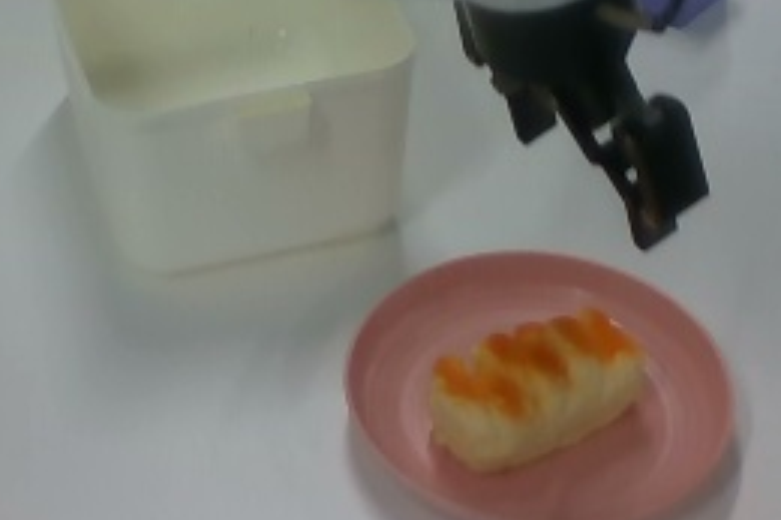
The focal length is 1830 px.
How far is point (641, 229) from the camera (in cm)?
85.2
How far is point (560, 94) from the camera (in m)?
0.820
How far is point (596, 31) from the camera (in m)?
0.775
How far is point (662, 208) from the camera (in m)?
0.806
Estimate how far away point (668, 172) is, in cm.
79.7
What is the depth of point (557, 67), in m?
0.786
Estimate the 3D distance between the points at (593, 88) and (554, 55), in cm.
3.2
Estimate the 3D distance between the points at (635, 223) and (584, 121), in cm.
6.1
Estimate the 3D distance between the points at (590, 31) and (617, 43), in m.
0.020
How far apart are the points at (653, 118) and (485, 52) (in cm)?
7.7
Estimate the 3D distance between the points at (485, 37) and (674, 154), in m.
0.096
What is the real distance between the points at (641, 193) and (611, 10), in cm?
9.1
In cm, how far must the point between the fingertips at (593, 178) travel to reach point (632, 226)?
5.1
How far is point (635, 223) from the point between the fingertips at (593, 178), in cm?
5.5
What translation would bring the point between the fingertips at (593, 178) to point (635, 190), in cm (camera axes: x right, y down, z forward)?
0.3, 0.1, -7.3
